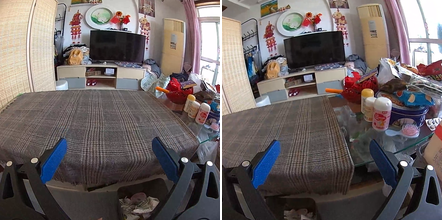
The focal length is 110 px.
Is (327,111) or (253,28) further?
(253,28)

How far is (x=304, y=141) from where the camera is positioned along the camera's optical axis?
0.331 metres

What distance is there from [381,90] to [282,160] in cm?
49.7

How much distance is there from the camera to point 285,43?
1.601 meters

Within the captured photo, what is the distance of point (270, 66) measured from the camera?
4.939 feet

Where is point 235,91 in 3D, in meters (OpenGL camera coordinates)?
(-1.036, 0.203, -0.846)

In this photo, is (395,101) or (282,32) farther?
(282,32)

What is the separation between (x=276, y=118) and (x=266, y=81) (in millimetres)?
1360

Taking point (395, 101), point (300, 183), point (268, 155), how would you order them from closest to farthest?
point (268, 155), point (300, 183), point (395, 101)

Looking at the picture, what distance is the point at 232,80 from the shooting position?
0.779 meters

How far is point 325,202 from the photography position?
40.5 centimetres

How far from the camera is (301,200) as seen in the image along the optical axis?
0.893ft

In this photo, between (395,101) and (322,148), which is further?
(395,101)

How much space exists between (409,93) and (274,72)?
1.757 metres

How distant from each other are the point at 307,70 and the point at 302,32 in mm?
882

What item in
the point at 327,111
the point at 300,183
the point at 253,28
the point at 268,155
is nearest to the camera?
the point at 268,155

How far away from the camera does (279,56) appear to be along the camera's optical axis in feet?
5.407

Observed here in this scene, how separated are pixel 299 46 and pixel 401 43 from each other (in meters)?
1.728

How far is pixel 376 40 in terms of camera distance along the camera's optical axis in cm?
145.9

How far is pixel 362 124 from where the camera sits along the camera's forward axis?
40.2cm

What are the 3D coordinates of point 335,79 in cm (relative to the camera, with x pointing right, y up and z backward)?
(5.2, 45.9, -163.6)

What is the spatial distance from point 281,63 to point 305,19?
99.0 centimetres

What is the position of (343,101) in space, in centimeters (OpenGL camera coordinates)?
(6.0, 4.7, -60.5)
